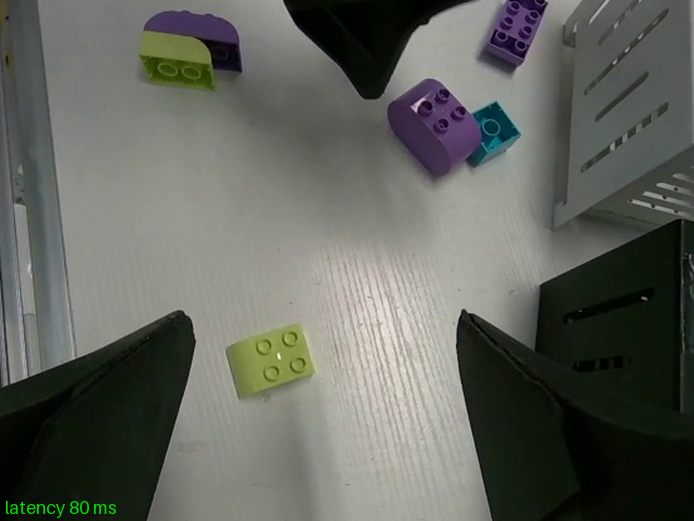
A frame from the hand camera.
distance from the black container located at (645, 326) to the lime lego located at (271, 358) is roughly 196 mm
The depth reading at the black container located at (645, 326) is 227 mm.
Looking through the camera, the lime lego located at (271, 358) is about 289 mm away.
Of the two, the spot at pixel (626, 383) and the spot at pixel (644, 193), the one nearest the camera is the spot at pixel (626, 383).
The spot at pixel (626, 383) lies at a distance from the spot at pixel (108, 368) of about 227 mm.
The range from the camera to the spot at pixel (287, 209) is 336 mm.
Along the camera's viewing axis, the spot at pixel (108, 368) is 97 mm out.
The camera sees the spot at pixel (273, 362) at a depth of 288 mm.
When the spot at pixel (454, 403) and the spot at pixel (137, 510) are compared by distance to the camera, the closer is the spot at pixel (137, 510).
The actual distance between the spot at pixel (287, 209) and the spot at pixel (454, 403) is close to 169 mm.
